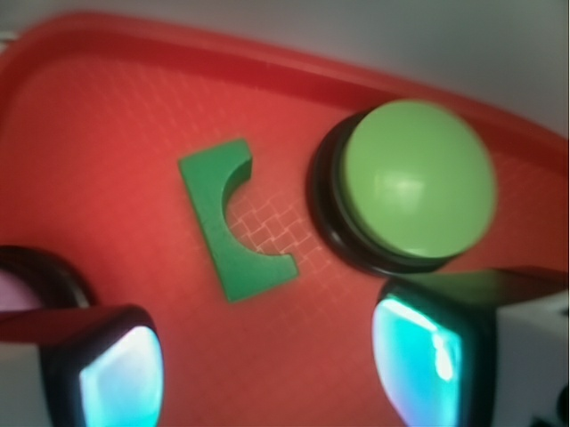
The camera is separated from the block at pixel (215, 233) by 0.107 m.
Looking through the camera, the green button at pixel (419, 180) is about 0.111 m away.
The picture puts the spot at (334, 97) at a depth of 0.145 m.
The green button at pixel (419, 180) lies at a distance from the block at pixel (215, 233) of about 0.080 m.
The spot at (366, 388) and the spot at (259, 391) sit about 0.049 m from each other.
